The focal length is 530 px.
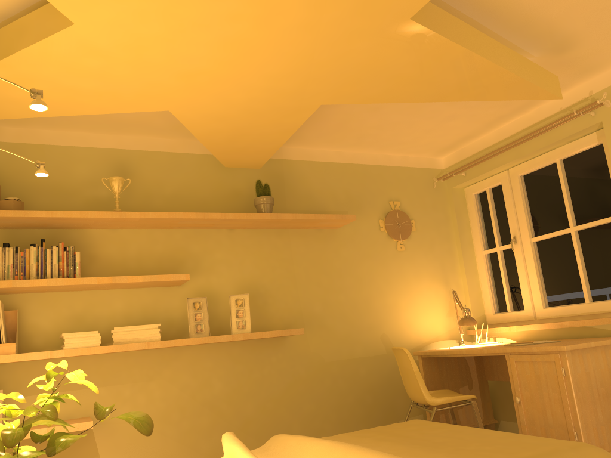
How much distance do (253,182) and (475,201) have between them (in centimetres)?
203

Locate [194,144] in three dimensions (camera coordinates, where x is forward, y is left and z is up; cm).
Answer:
(388, 81, 62)

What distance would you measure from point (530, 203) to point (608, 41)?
1.42 m

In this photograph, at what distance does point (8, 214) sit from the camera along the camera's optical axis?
2.98 metres

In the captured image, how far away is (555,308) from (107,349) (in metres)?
3.13

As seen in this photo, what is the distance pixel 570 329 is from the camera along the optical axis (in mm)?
3686

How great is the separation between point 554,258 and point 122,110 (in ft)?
10.5

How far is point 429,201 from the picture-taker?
15.4 feet

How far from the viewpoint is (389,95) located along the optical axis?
290cm

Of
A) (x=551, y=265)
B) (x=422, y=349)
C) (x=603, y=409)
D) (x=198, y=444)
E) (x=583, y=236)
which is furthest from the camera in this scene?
(x=422, y=349)

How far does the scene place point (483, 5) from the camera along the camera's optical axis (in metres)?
2.58

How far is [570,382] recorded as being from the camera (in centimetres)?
291

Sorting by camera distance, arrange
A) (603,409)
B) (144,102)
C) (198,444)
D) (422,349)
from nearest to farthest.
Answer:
(144,102) → (603,409) → (198,444) → (422,349)

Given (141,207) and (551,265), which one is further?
(551,265)

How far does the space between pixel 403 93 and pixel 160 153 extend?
1793 mm

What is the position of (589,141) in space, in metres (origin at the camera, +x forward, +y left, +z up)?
(3.69, -1.98, 0.61)

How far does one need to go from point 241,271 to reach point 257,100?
1.42 metres

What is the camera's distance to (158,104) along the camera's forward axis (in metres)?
2.72

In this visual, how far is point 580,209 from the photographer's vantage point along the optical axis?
3782 millimetres

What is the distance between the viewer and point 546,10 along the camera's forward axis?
2684 mm

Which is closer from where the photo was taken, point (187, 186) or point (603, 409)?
point (603, 409)

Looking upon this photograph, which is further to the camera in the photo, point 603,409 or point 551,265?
point 551,265

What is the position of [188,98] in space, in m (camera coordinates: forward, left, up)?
(2.70, 0.59, 0.67)
